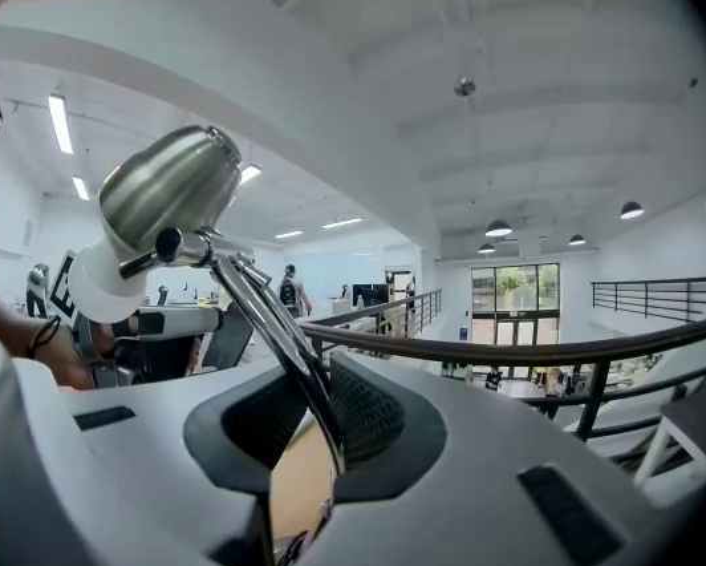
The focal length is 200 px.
Question: Depth of pixel column 378, row 267 from the viewer?
Answer: 19.4 ft

Question: Depth of pixel column 427, row 176 from the viewer?
Answer: 13.4 ft

Question: Depth of pixel column 409, row 230 from the viewer?
Answer: 11.9 ft

Question: Depth of pixel column 412, row 169 from the viewer?
Answer: 12.8 ft

Question: Depth of pixel column 239, row 112 from the viewer?
Answer: 2.5 ft

